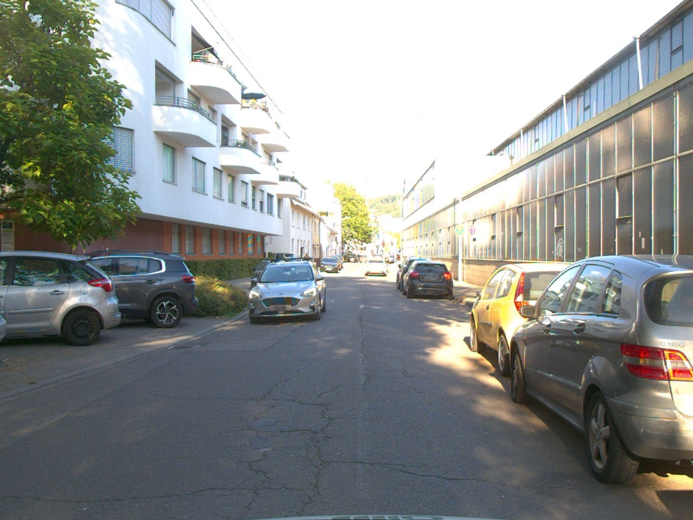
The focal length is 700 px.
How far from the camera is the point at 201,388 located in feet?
28.6

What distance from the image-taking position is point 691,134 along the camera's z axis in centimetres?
1221

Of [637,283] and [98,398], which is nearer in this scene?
[637,283]

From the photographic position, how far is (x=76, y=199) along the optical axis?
2107 centimetres

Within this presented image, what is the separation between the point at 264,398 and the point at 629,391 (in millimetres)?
4340

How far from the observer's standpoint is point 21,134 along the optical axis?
19267mm

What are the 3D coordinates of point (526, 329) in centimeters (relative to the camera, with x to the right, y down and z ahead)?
(198, 73, 767)

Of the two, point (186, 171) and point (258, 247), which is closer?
point (186, 171)

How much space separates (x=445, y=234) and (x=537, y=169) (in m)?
25.0

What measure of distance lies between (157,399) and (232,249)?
40.8 metres

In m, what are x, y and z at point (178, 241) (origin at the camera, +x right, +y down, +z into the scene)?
(-8.76, -0.94, 36.46)

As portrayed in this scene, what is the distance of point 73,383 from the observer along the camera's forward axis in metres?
9.69

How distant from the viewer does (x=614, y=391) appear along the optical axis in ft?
16.0

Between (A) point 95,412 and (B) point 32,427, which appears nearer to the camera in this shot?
(B) point 32,427

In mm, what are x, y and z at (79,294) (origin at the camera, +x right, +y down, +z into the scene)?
(-4880, 596, 12830)

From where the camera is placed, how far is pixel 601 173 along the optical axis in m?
16.7

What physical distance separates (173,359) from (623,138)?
10605mm

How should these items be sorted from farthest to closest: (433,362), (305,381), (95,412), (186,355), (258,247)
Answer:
(258,247)
(186,355)
(433,362)
(305,381)
(95,412)

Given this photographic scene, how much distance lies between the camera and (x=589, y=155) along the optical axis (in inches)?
698

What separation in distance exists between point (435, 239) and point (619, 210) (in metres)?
38.5

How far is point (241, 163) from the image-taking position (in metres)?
39.3

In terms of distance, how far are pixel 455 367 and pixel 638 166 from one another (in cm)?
722

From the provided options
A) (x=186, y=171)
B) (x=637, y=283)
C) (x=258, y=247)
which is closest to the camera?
(x=637, y=283)
